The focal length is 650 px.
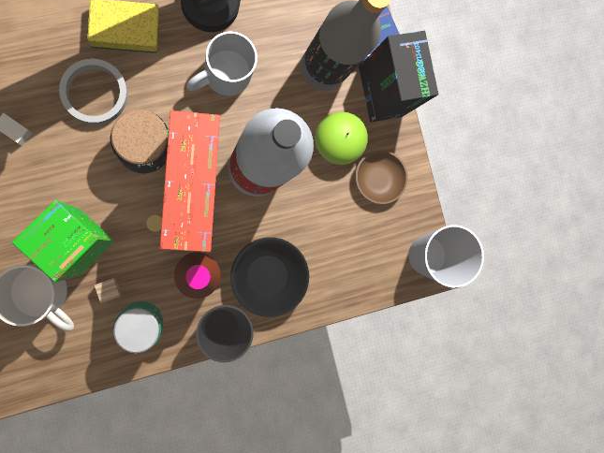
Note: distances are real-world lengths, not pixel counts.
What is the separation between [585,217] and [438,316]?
521 millimetres

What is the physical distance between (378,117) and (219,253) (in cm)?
32.2

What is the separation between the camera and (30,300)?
0.934m

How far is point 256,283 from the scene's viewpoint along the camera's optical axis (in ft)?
3.256

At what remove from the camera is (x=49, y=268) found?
76.1cm

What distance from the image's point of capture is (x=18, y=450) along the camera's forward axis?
156.3 cm

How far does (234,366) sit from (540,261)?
2.926 feet

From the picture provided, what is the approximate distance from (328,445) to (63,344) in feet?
3.097

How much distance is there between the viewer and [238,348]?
36.35 inches

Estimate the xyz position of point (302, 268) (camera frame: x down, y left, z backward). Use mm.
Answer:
(63, 0, -983)

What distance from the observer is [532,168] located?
1825mm

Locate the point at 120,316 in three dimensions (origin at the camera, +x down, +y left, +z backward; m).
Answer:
(0.119, 0.239, -0.856)

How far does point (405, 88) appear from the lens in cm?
88.7

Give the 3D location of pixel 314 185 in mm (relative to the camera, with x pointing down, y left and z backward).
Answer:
(-64, -19, -1018)

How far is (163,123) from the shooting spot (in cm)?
88.8

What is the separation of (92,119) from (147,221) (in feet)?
0.554

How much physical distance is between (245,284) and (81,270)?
24.0 cm

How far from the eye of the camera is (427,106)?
5.827 feet
